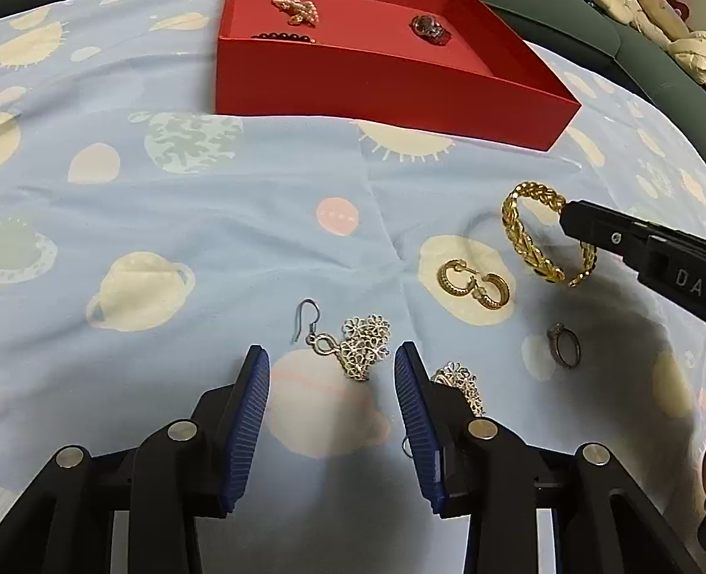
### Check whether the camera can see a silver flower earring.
yep

